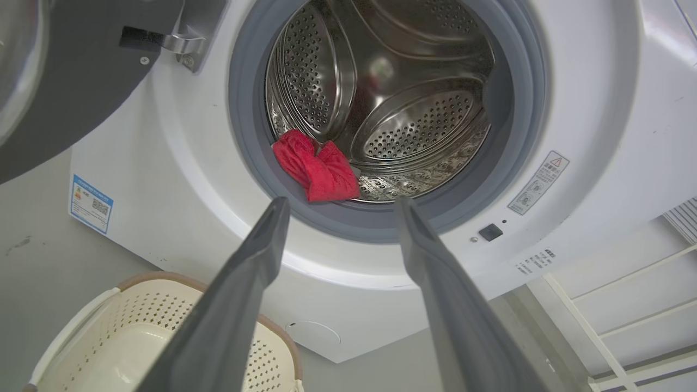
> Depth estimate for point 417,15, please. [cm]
58.7 centimetres
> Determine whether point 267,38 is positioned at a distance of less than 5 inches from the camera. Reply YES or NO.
NO
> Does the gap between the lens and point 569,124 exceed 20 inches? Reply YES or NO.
NO
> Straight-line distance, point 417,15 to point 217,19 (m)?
0.481 metres
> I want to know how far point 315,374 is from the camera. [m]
0.561 metres
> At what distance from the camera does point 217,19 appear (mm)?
262 millimetres
